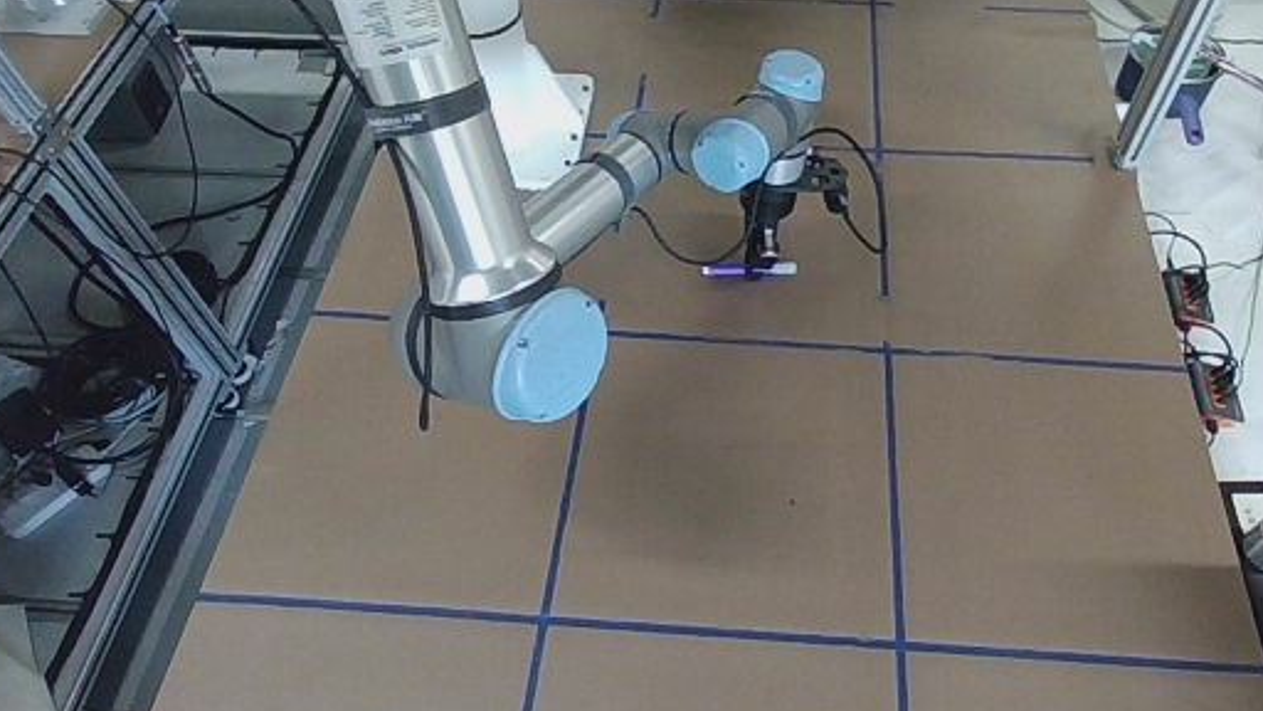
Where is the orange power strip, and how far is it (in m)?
(1190, 295), 1.379 m
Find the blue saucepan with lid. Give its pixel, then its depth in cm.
(1209, 60), 163.2 cm
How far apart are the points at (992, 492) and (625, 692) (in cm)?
49.7
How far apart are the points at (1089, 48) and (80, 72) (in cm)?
179.5
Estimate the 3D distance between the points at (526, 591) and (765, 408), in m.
0.374
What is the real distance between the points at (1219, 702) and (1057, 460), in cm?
31.5
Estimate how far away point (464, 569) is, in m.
1.057
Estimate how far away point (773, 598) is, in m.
1.037
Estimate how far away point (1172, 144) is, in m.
1.619
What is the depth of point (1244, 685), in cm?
97.8
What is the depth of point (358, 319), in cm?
127.7
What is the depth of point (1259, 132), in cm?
165.1
